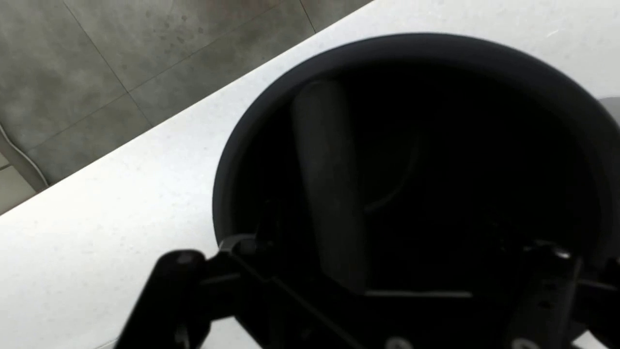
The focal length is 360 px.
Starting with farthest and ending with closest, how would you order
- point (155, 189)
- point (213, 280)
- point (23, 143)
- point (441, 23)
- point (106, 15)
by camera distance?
point (23, 143), point (106, 15), point (155, 189), point (441, 23), point (213, 280)

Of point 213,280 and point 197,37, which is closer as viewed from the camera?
point 213,280

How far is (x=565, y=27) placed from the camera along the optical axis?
0.879 feet

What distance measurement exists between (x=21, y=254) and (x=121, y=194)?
0.114 metres

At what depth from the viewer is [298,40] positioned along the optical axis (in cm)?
106.5

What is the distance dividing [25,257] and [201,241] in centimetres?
15.7

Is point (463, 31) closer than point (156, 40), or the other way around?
point (463, 31)

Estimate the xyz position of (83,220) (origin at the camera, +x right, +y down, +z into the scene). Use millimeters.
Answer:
(-198, 38, 307)

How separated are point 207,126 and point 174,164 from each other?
43 millimetres

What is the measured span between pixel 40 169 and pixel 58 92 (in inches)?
10.84

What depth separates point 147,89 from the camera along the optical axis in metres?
1.101

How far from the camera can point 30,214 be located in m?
0.304

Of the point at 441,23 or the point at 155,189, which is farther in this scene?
the point at 155,189

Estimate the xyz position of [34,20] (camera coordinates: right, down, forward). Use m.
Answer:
(-0.794, -0.445, 1.017)

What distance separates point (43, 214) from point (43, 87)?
102.6cm

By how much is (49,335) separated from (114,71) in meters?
0.934

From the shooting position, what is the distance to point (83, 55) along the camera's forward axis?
1.058m

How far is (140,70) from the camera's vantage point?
1080 mm

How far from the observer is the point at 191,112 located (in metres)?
0.278

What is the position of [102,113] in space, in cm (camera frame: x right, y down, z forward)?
(-66.2, -19.7, 112.2)

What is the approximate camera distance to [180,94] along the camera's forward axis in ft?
3.641

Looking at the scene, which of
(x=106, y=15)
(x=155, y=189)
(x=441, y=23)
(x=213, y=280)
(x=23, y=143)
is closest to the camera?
(x=213, y=280)

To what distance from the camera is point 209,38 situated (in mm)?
1052
